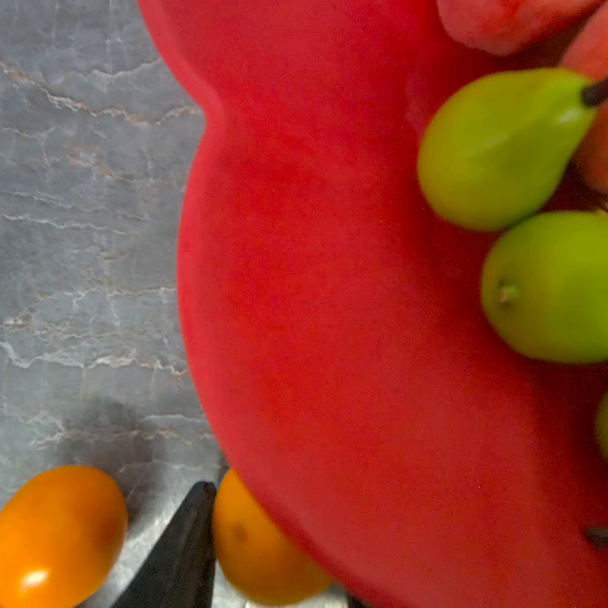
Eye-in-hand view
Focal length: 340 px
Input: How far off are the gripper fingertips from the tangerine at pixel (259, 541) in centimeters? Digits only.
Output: 2.1
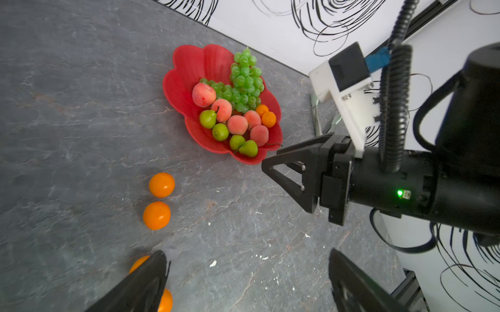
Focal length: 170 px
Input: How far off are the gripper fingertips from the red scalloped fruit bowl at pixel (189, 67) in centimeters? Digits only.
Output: 34.0
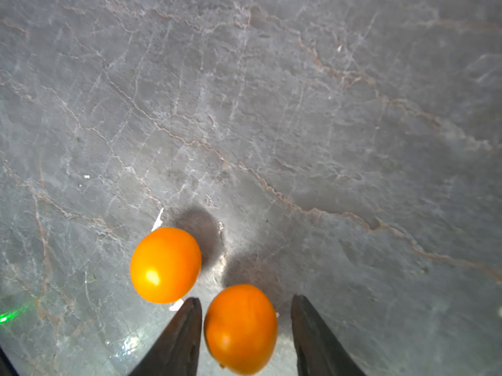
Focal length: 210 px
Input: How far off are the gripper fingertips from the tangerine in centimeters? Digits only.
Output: 1.3
